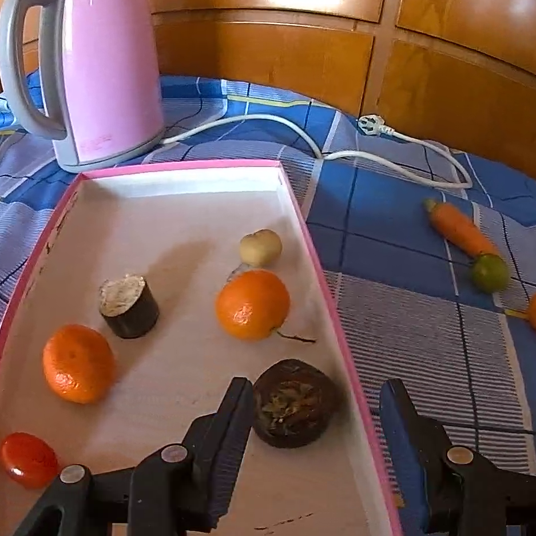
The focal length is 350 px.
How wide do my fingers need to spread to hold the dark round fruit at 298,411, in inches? I'd say 1.6 in.
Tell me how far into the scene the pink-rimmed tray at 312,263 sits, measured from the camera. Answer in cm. Around 20.8 cm.
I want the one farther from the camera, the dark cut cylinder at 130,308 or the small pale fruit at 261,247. I think the small pale fruit.
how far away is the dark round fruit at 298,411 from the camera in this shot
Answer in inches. 5.9 in or so.
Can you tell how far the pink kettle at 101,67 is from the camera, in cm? I'd say 24.2 cm.
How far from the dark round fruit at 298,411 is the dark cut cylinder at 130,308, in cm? My estimate is 10.3 cm.
